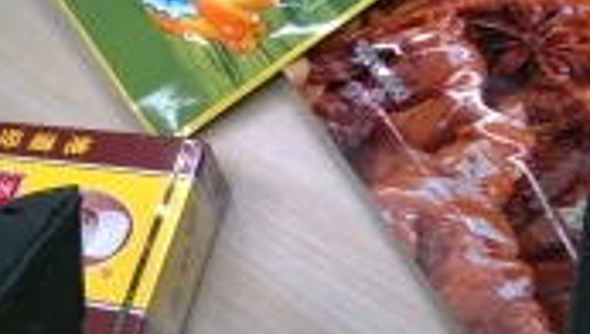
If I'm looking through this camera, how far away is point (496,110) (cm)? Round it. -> 19 cm
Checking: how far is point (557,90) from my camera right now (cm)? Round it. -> 19 cm
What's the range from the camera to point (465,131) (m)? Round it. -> 0.19 m
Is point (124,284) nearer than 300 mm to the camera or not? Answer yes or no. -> Yes
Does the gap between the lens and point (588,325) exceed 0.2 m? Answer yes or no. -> No
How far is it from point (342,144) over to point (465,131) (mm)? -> 32 mm
